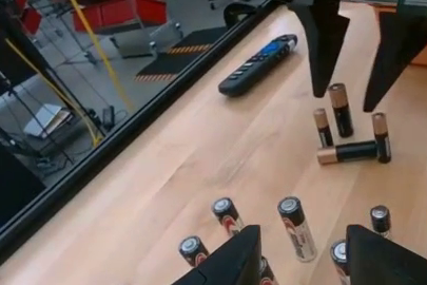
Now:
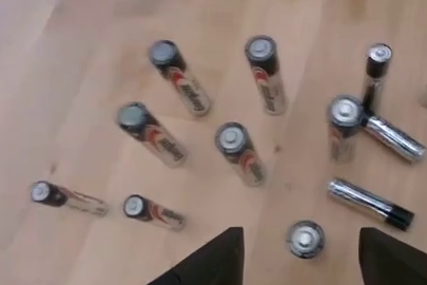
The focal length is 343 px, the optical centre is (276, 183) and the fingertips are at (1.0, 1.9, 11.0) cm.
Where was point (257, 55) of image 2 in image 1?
[285, 209]
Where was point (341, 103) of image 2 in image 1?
[340, 245]
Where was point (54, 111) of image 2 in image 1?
[143, 246]
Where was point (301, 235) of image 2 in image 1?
out of view
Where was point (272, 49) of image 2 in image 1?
[297, 205]
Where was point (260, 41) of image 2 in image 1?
[290, 200]
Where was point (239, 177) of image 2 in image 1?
out of view
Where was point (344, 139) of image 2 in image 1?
[347, 277]
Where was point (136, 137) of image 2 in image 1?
[189, 262]
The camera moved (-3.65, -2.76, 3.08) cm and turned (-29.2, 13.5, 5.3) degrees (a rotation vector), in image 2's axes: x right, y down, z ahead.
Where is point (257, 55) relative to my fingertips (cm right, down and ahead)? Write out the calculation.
Match in image 1: (285, 209)
Lens distortion: small
Corrected for the turn = (285, 209) rotated by (29.2, -13.5, -5.3) degrees = (192, 25)
Disparity in x = 192 - 257 = -65 px
Pixels from centre = 192 - 276 = -84 px
Depth = (focal length × move right - pixels from centre × move ahead) / disparity = (343 × (-3.65) - (-84) × 3.08) / (-65) = (-1251.95 - (-258.72)) / (-65) = -993.23 / (-65) = 15.3 cm
Right of the camera = (x - centre x) × depth / focal length = (257 - 276) × 15.3 / 343 = -0.8 cm
Down from the camera = (y - centre y) × depth / focal length = (55 - 183) × 15.3 / 343 = -5.7 cm
From the fingertips = (right, down, depth) - fingertips = (-0.8, -5.7, 15.3) - (1.0, 1.9, 11.0) = (-1.8, -7.6, 4.3) cm
Between the fingers? no
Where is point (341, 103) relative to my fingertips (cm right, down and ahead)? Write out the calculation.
Match in image 1: (340, 245)
Lens distortion: small
Corrected for the turn = (340, 245) rotated by (29.2, -13.5, -5.3) degrees = (255, 62)
Disparity in x = 255 - 341 = -86 px
Pixels from centre = 255 - 276 = -21 px
Depth = (focal length × move right - pixels from centre × move ahead) / disparity = (343 × (-3.65) - (-21) × 3.08) / (-86) = (-1251.95 - (-64.68)) / (-86) = -1187.27 / (-86) = 13.8 cm
Right of the camera = (x - centre x) × depth / focal length = (341 - 276) × 13.8 / 343 = 2.6 cm
Down from the camera = (y - centre y) × depth / focal length = (103 - 183) × 13.8 / 343 = -3.2 cm
From the fingertips = (right, down, depth) - fingertips = (2.6, -3.2, 13.8) - (1.0, 1.9, 11.0) = (1.6, -5.1, 2.8) cm
Between the fingers? no
